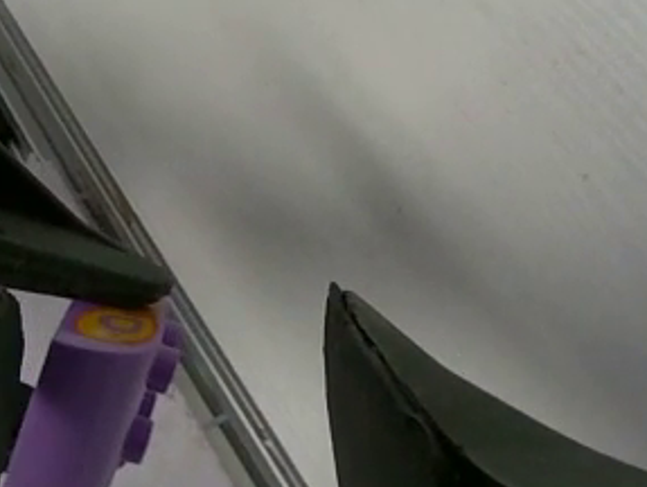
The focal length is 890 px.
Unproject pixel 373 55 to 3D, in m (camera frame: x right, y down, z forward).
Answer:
(0.017, -0.067, 0.314)

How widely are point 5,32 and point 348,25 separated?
265 millimetres

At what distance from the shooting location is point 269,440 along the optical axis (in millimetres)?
410

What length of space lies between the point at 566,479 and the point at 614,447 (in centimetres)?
22.6

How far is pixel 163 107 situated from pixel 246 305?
99 millimetres

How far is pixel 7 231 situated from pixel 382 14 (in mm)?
176

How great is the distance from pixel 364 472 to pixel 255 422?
0.306m

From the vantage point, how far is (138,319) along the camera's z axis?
17.3 centimetres

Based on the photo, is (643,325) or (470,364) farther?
(470,364)

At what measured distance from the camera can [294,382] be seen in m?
0.386

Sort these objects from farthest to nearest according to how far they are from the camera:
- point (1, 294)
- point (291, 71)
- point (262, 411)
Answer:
point (262, 411), point (291, 71), point (1, 294)

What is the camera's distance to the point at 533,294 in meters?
0.294

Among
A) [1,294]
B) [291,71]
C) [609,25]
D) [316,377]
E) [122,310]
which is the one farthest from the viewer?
[316,377]

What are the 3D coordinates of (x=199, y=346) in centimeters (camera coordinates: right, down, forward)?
(-6.1, 5.0, 43.1)

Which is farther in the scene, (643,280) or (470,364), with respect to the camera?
(470,364)

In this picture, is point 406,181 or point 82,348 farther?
point 406,181

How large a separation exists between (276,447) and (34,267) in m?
0.257

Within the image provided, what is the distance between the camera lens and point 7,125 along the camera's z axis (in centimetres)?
50.8

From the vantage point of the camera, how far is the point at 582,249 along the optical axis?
0.279m

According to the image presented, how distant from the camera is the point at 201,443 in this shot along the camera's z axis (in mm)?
439

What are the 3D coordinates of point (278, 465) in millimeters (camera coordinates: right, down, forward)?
(-22, 101, 409)

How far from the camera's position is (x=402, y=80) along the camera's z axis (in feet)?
1.012

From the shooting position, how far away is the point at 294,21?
1.099 feet
